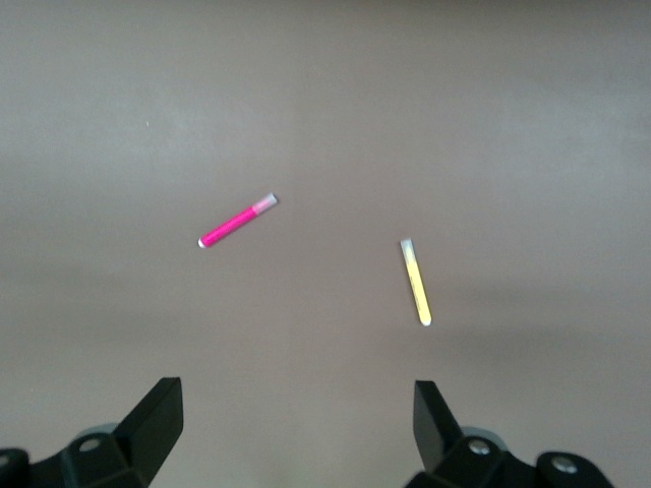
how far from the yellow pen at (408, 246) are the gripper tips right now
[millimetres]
The gap between the jaw tips and the yellow pen at (408, 246) is about 448mm.
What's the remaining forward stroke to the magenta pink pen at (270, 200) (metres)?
The approach-axis offset between the TCP and the magenta pink pen at (270, 200) is 0.432m.
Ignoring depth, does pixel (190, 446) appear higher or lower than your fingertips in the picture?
Pixel (190, 446) is lower in the picture.
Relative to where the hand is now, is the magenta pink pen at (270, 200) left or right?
Horizontally, the magenta pink pen at (270, 200) is offset from the gripper to the left.
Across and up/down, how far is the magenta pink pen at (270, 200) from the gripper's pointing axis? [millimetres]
The sideways and vertical offset from the gripper's axis to the magenta pink pen at (270, 200) is 71mm left and 77mm up.
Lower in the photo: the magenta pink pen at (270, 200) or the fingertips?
The fingertips are lower in the photo.
